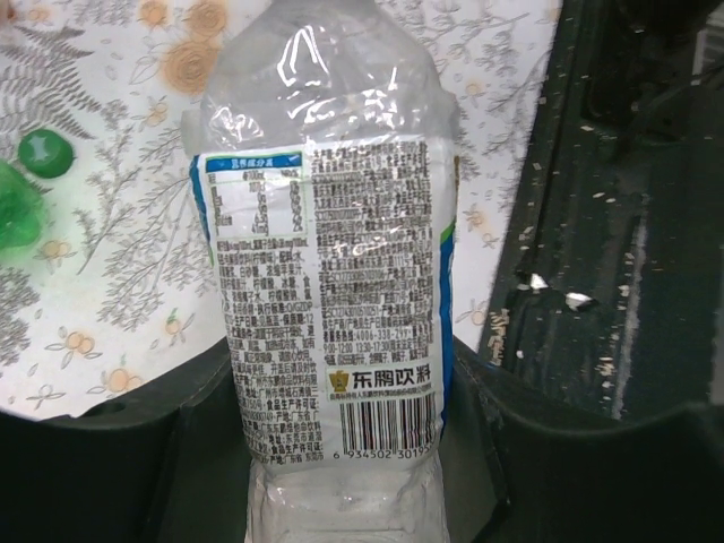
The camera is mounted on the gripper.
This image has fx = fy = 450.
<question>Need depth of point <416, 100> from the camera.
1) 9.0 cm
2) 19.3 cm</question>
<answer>1</answer>
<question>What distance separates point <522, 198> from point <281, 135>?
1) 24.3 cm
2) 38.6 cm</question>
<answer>1</answer>
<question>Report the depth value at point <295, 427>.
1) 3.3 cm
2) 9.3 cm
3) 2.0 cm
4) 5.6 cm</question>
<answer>2</answer>
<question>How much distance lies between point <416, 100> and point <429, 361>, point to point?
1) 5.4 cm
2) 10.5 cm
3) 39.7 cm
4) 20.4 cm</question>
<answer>1</answer>
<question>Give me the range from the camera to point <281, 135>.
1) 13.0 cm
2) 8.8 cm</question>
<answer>2</answer>
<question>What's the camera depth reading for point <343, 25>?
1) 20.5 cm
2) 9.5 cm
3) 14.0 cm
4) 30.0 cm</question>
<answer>2</answer>
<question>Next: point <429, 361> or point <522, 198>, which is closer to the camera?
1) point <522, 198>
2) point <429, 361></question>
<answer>2</answer>
